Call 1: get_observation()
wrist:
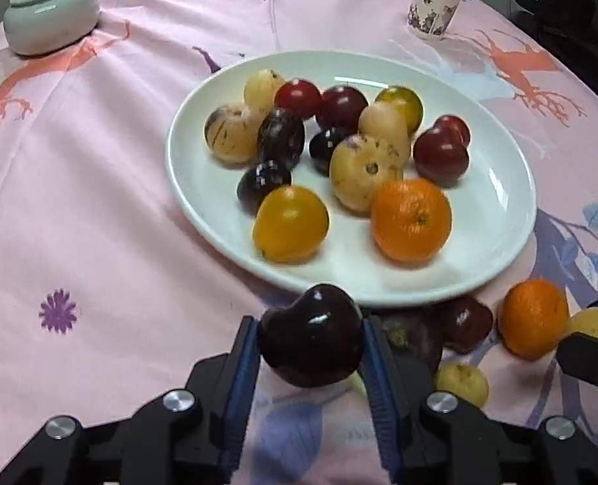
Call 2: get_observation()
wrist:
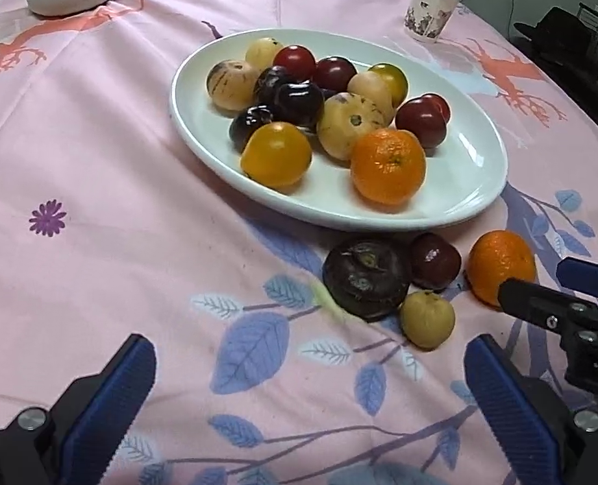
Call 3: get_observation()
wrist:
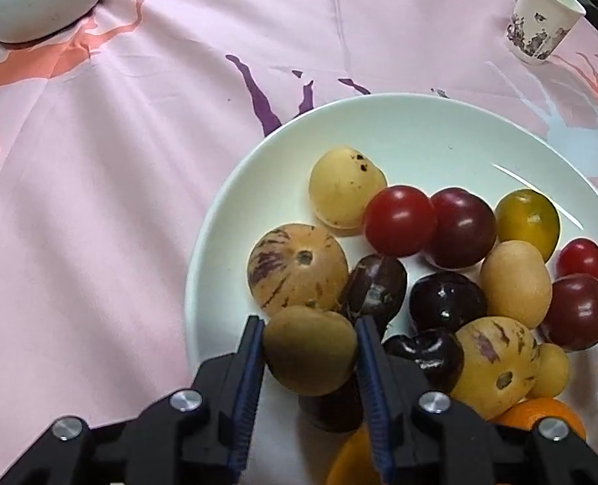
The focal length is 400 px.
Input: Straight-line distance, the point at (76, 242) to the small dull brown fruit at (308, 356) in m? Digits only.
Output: 0.147
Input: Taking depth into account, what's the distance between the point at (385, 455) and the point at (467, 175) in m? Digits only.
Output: 0.192
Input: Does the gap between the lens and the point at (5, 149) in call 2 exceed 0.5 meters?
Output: No
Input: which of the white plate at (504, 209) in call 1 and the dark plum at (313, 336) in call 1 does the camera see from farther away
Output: white plate
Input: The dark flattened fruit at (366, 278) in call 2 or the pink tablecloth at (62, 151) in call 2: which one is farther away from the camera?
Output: pink tablecloth
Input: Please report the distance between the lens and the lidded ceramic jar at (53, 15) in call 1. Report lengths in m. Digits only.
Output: 0.356
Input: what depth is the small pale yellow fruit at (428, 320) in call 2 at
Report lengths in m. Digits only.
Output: 0.180
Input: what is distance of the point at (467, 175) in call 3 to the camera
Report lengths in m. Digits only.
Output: 0.225
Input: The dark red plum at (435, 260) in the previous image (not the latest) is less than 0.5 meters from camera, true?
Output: Yes
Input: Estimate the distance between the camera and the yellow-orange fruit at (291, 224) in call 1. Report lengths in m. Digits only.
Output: 0.203
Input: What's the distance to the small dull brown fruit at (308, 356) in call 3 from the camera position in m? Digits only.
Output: 0.110
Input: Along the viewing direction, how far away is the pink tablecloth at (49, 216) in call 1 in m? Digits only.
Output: 0.234
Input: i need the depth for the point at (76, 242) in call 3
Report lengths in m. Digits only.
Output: 0.188
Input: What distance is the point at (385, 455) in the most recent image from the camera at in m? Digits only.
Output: 0.074
